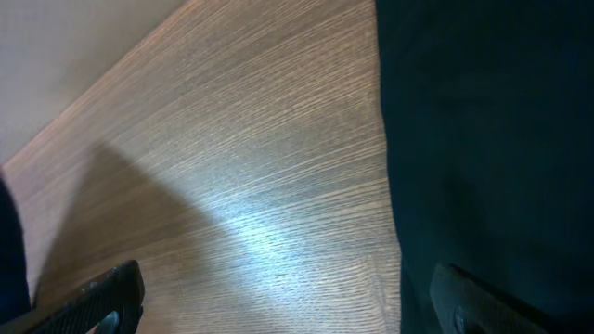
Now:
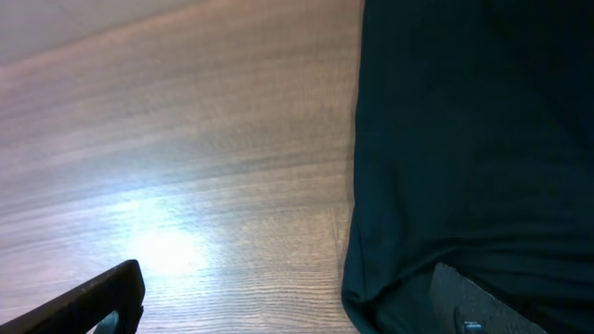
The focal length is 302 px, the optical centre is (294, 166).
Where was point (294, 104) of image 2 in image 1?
[295, 107]
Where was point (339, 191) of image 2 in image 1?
[375, 228]
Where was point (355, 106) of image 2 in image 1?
[379, 90]
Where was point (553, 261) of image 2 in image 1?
out of view
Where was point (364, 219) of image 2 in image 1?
[419, 275]
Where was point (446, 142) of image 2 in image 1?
[558, 120]
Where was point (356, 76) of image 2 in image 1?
[375, 44]
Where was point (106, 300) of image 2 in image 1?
on the gripper
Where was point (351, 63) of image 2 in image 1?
[363, 26]
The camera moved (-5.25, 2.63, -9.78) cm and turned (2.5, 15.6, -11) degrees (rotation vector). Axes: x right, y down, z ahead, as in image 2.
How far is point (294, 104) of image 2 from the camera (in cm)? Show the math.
Same point in image 1: (295, 107)
Lens distortion: small
With the camera's turn undone = (295, 107) rotated by (-2.5, -15.6, 11) degrees = (222, 112)
Disparity in x = 222 - 294 = -72 px
Pixels from centre = 222 - 294 = -72 px
Depth = (focal length * move right - pixels from centre * move ahead) / disparity = (302 * (-5.25) - (-72) * (-9.78)) / (-72) = (-1585.5 - 704.16) / (-72) = -2289.66 / (-72) = 31.8 cm
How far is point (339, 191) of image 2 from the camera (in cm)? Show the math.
Same point in image 1: (375, 228)
Lens distortion: small
With the camera's turn undone = (375, 228) rotated by (-2.5, -15.6, 11) degrees = (278, 246)
Disparity in x = 278 - 339 = -61 px
Pixels from centre = 278 - 294 = -16 px
Depth = (focal length * move right - pixels from centre * move ahead) / disparity = (302 * (-5.25) - (-16) * (-9.78)) / (-61) = (-1585.5 - 156.48) / (-61) = -1741.98 / (-61) = 28.6 cm
